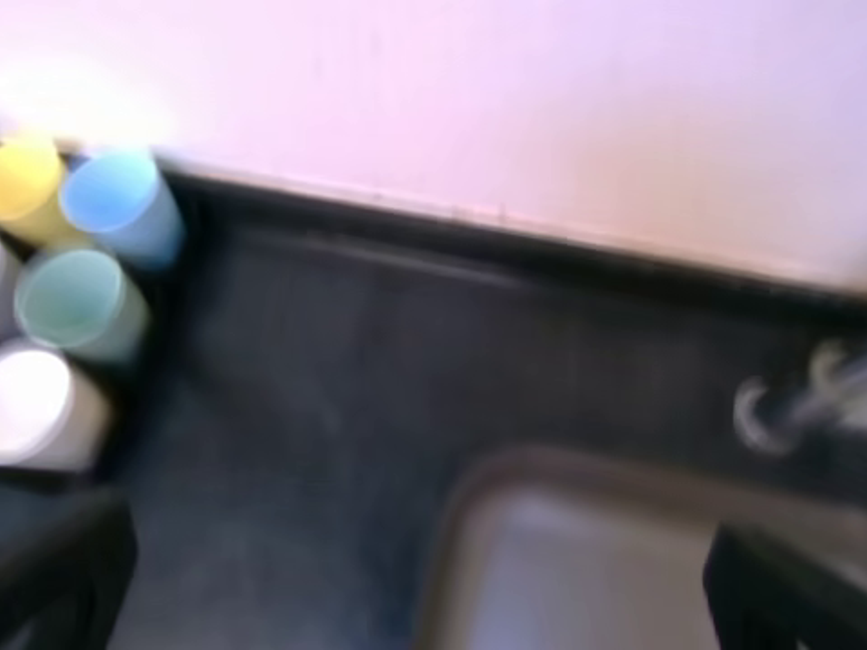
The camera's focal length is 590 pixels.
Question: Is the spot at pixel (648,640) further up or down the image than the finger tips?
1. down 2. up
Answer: 1

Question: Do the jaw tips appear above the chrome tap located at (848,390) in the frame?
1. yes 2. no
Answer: 2

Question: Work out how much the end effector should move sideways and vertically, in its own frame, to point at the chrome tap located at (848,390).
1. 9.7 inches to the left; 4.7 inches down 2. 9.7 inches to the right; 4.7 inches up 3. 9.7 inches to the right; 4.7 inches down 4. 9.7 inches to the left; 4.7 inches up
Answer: 3

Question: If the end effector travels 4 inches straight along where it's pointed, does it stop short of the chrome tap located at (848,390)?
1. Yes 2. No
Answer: 1

